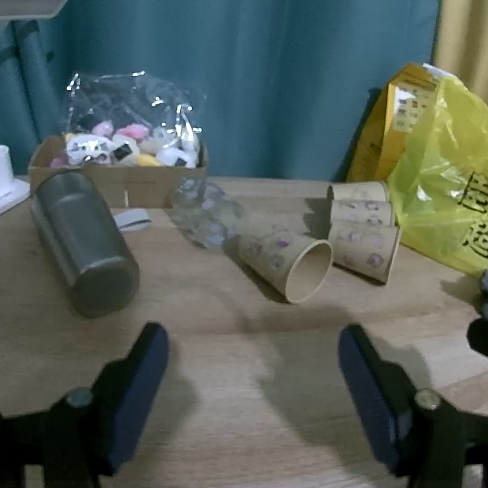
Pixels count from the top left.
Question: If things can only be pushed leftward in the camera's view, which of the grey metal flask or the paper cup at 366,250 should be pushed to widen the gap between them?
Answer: The grey metal flask.

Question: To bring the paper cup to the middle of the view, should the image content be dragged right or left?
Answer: Left.

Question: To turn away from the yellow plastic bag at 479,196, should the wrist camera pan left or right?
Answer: Left.

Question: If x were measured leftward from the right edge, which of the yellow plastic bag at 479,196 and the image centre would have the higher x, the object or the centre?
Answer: The centre.

